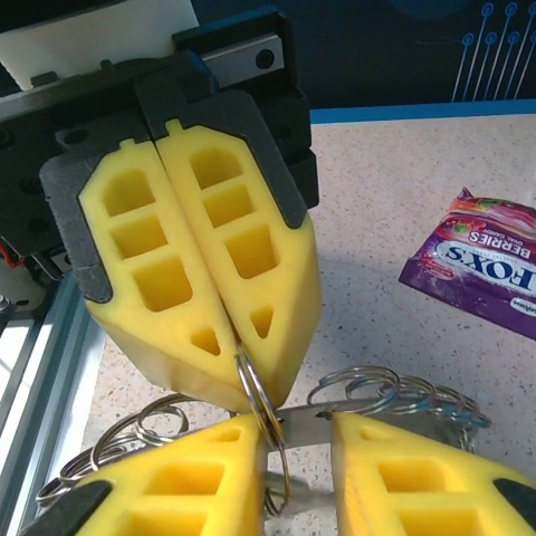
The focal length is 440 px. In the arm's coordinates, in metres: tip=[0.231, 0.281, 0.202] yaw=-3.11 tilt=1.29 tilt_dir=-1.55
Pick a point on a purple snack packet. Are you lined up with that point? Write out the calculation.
Purple snack packet: at (496, 257)
Going straight down, the gripper lands: below the image
Gap right in the image ≈ 0.183 m
Gap up in the image ≈ 0.249 m
Image right, in the arm's axes = (cos(yaw), sin(yaw)) = (cos(-3.11), sin(-3.11)) = (-1.000, -0.032)
Image up, in the arm's axes = (-sin(yaw), cos(yaw)) = (0.032, -1.000)
Move = gap right × image right + gap up × image up = 0.183 × (-1.000, -0.032) + 0.249 × (0.032, -1.000) = (-0.175, -0.255) m
Goal = tip + move = (0.231, 0.281) + (-0.175, -0.255) = (0.056, 0.026) m
Distance to move = √((-0.175)² + (-0.255)²) = 0.309 m
Lined up (within 0.02 m)? 0.309 ≥ 0.02, so no
